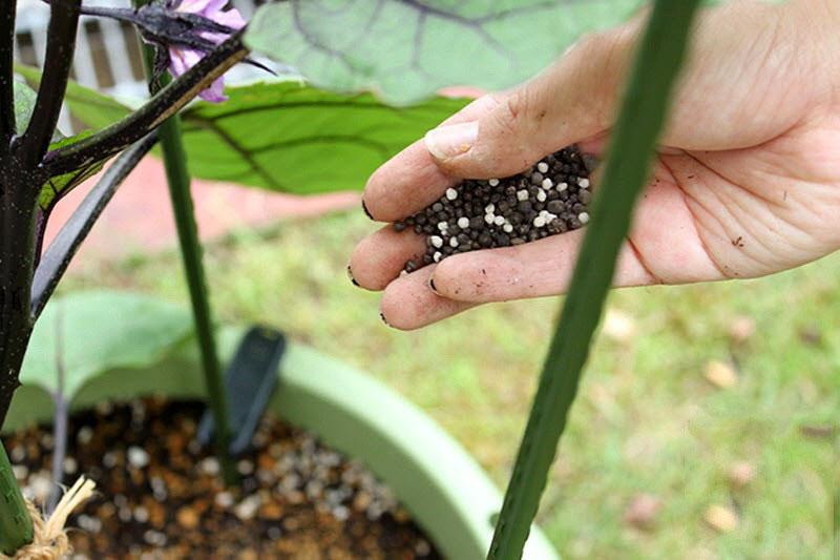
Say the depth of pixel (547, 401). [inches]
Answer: roughly 14.9 inches
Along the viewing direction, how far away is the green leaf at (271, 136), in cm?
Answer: roughly 57.4 centimetres
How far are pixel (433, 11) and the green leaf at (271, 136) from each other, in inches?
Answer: roughly 8.0 inches
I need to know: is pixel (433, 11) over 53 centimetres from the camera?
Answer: no
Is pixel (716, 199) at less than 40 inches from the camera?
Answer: yes
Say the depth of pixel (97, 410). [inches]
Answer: roughly 28.8 inches
